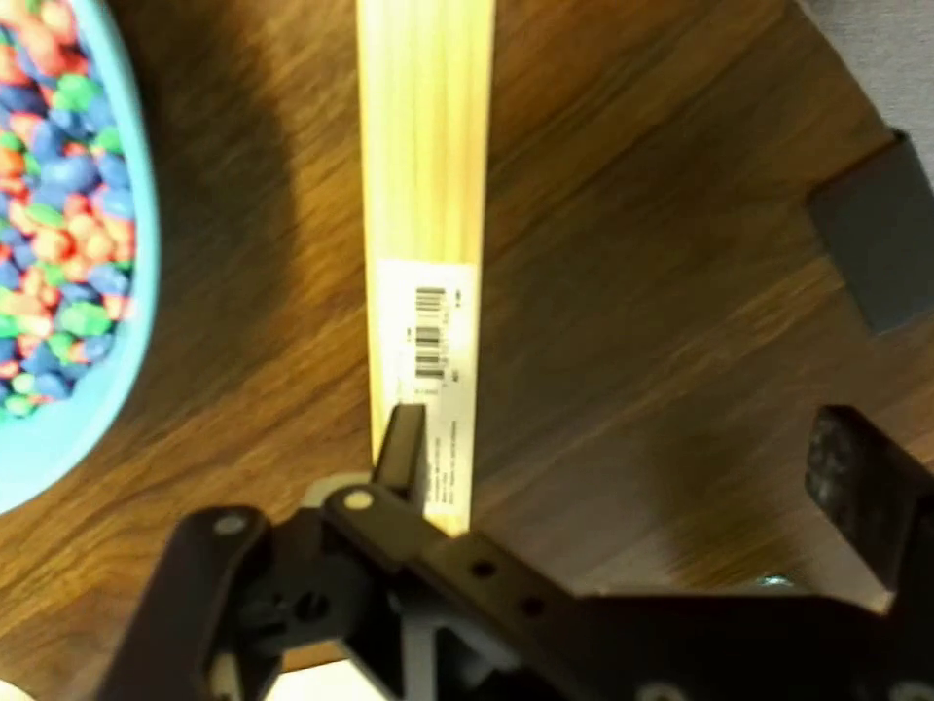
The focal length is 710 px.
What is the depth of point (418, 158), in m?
0.174
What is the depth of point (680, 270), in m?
0.196
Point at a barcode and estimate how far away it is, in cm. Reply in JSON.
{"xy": [431, 295], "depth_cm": 19.3}
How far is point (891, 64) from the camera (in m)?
0.772
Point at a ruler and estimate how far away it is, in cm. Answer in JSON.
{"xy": [426, 37], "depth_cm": 16.1}
